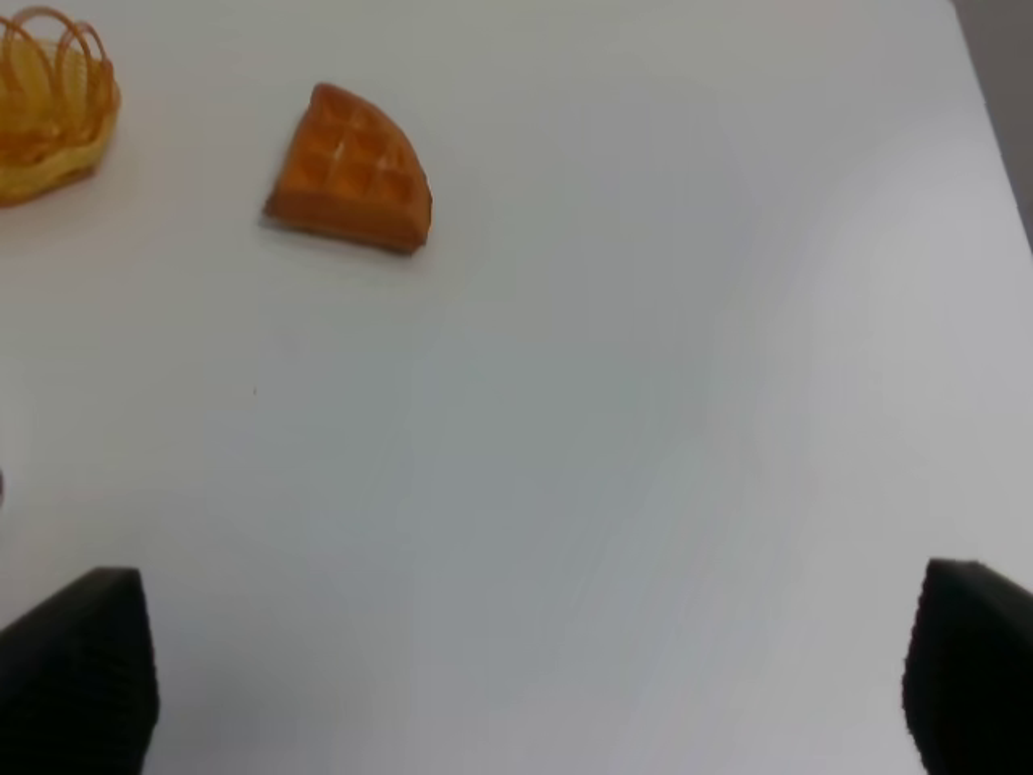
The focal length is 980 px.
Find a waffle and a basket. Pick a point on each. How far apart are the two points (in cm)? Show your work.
Waffle: pixel (352, 181), depth ≈ 49.2 cm
Basket: pixel (58, 89), depth ≈ 51.5 cm
Offset in the image plane ≈ 16.4 cm
Depth offset = 51.5 - 49.2 = 2.3 cm
Total distance = sqrt(offset in the image plane^2 + depth offset^2) = sqrt(16.4^2 + 2.3^2) = 16.6 cm
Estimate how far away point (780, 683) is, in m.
0.41
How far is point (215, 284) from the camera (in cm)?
49.6
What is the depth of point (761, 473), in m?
0.46
